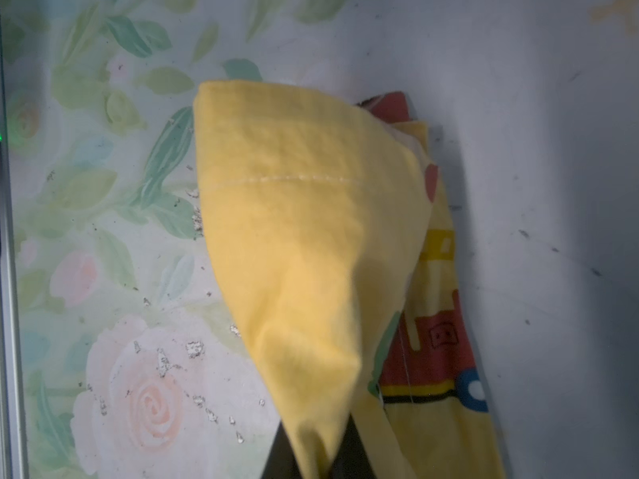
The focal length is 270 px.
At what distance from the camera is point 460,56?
137 millimetres

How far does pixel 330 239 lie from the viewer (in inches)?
2.57

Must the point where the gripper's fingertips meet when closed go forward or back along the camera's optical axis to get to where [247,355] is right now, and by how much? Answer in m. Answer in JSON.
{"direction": "forward", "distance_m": 0.055}

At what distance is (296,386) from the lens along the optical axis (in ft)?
0.218

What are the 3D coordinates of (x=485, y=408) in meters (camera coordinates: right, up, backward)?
(0.074, -0.071, -0.123)

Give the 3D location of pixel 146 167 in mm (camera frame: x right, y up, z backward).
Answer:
(-112, 43, -169)

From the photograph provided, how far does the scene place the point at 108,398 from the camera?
6.59 inches

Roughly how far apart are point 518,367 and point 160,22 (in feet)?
0.893

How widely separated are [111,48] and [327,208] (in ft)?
0.713

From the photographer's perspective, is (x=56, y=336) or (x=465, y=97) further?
(x=56, y=336)

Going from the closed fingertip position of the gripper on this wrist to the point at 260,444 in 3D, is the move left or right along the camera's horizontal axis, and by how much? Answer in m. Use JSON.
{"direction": "left", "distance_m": 0.029}

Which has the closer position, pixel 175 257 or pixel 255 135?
pixel 255 135

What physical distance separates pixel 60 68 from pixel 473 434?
1.086 ft

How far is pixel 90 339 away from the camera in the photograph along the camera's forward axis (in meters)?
0.172

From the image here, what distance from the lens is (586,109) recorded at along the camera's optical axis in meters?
0.126

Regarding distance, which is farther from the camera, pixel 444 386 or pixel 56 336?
pixel 56 336

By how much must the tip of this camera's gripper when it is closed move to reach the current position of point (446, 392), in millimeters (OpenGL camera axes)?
(61, -12, -29)

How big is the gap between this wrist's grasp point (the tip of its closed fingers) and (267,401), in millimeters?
65

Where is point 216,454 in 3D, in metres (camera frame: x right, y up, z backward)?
(-0.060, -0.116, -0.151)

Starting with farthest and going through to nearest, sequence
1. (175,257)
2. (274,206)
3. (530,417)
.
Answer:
1. (175,257)
2. (530,417)
3. (274,206)

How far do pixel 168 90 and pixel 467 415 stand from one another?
0.770ft

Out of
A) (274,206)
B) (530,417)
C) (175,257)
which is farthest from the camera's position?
(175,257)

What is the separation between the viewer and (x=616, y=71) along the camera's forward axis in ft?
0.410

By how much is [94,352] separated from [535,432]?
0.252m

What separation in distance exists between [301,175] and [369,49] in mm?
115

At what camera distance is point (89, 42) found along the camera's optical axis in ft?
0.603

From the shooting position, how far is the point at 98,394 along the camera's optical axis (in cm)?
16.9
